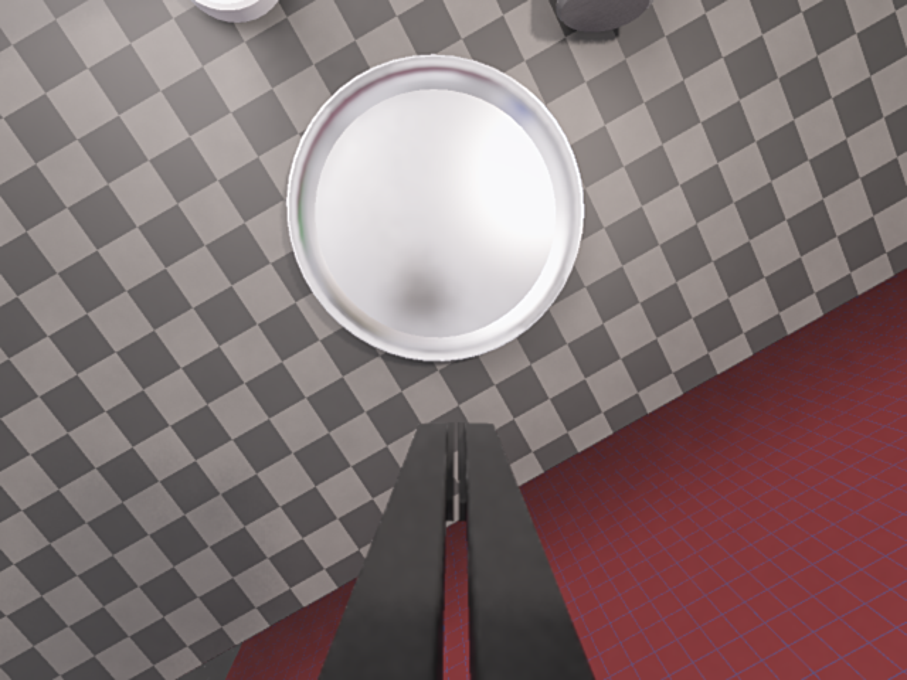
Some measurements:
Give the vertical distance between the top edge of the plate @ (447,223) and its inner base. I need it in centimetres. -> Around 2.0 centimeters.
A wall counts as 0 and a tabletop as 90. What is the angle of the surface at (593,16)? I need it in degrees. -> Around 0°.
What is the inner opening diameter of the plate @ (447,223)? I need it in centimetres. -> Around 24.7 centimeters.
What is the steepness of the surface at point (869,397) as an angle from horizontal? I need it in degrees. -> Around 90°.
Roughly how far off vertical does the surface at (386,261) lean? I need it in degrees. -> Around 90°.
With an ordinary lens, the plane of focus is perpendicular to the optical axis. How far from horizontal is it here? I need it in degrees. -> Around 10°.
